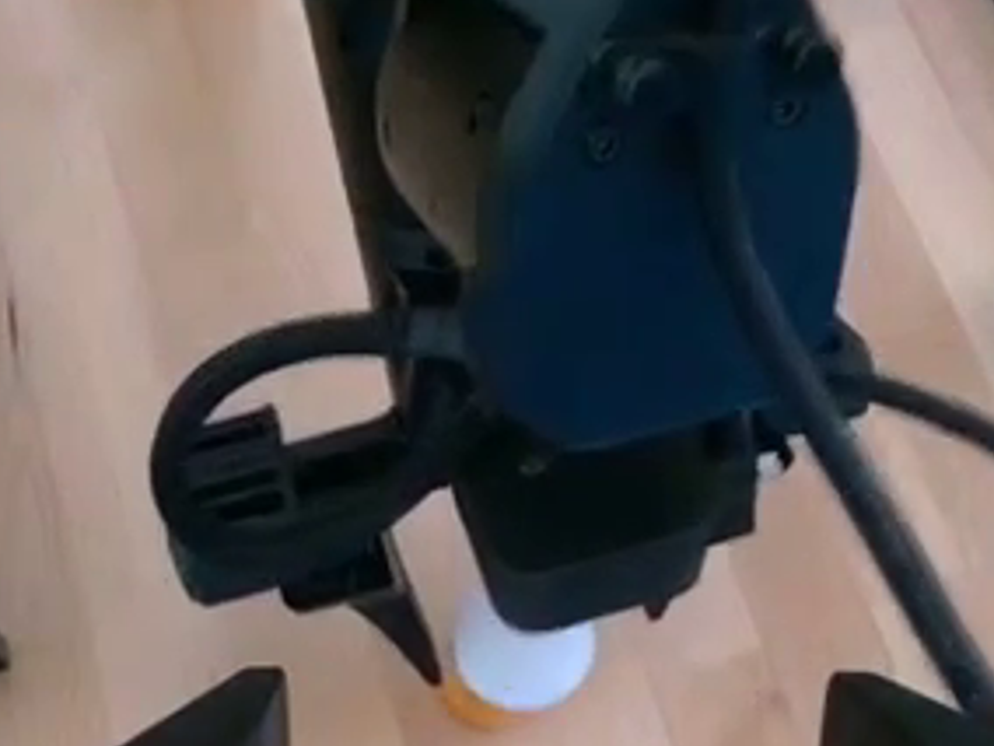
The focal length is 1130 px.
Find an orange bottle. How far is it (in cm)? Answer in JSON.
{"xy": [516, 667], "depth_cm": 34.2}
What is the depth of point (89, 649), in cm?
39.3
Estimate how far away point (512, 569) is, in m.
0.218
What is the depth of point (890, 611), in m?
0.438
